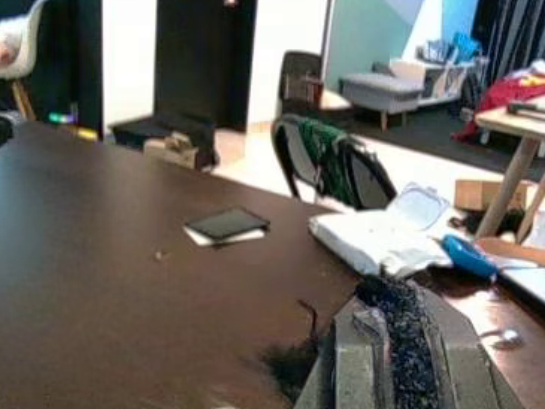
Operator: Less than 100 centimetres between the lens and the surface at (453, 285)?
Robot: Yes
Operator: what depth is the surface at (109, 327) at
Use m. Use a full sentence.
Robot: The distance between the lens and the surface at (109, 327) is 0.482 metres.
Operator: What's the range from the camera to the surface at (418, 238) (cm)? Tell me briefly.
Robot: The depth of the surface at (418, 238) is 62.0 centimetres.
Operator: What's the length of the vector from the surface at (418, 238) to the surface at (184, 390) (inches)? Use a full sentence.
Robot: A straight line from the surface at (418, 238) to the surface at (184, 390) would be 12.2 inches long.
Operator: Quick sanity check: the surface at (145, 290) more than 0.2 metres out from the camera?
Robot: Yes
